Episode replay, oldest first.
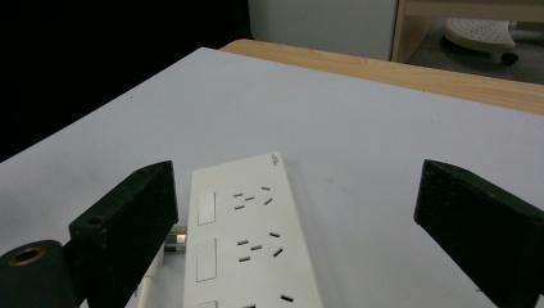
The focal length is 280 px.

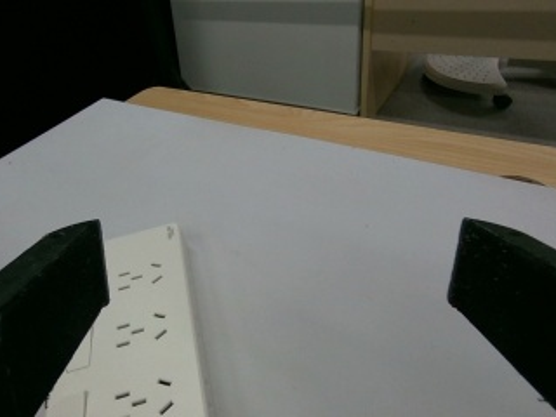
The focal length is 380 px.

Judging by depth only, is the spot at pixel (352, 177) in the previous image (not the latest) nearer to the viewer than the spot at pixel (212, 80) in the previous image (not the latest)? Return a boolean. true
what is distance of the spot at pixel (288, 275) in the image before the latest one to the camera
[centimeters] 17.5 centimeters
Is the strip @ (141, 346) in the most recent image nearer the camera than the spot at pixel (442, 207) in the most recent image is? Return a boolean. true
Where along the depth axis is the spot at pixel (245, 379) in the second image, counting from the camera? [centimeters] 22.0 centimeters
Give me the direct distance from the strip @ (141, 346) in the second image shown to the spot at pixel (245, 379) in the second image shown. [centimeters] 6.4 centimeters
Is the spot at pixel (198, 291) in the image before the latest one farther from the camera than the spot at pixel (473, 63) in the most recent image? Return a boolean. false
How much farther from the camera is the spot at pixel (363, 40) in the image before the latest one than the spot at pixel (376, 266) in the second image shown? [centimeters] 109.7 centimeters
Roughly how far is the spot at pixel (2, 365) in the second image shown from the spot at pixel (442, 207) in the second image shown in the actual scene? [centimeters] 31.5 centimeters
